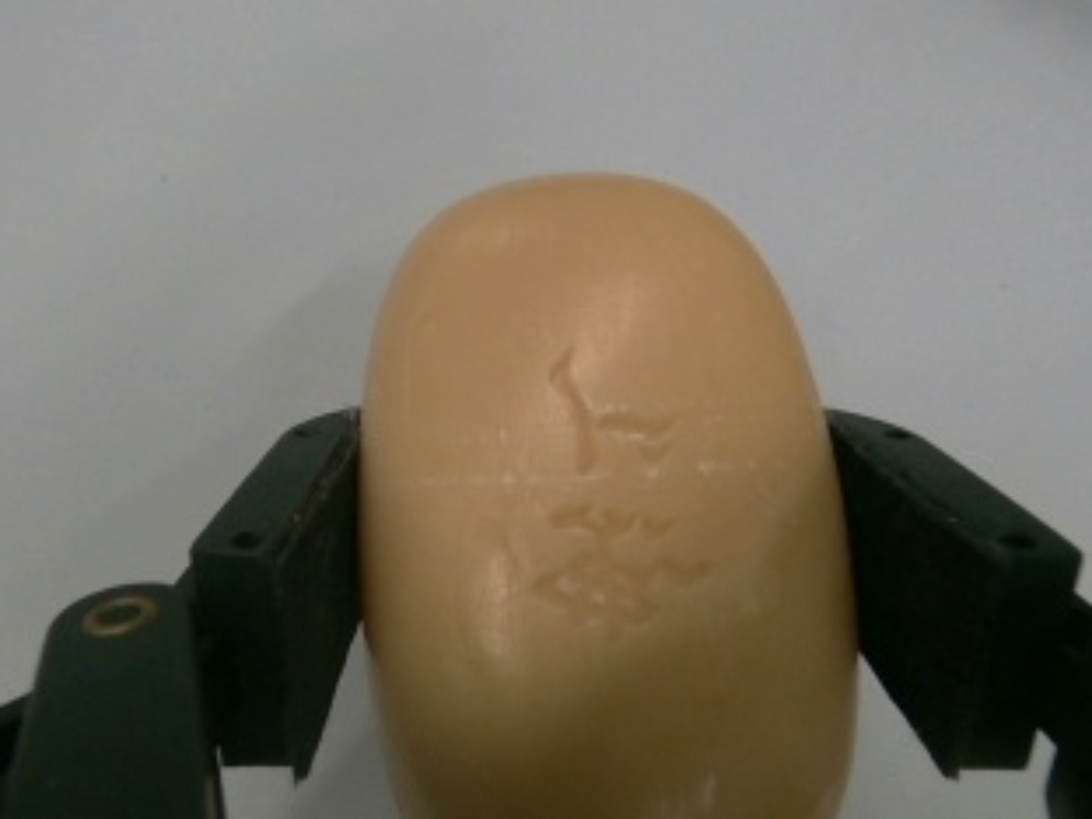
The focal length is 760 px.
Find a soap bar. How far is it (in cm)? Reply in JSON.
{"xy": [607, 568], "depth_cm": 7.3}
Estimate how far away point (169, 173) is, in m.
0.155
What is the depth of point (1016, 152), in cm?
16.0
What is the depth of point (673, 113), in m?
0.162
